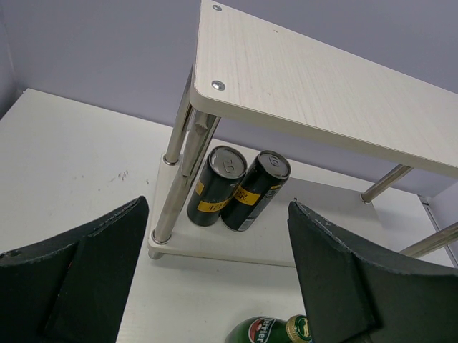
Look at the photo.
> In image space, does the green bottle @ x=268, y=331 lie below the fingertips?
yes
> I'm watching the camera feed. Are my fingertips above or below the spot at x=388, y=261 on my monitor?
above
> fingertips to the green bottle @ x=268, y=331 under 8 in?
no
